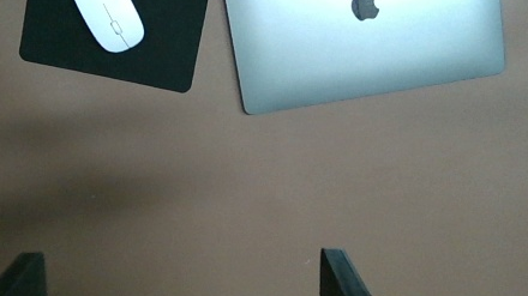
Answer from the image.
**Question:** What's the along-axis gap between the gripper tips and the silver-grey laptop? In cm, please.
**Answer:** approx. 36.8 cm

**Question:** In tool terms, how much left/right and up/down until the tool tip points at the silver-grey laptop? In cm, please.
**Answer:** 18.1 cm right, then 12.2 cm up

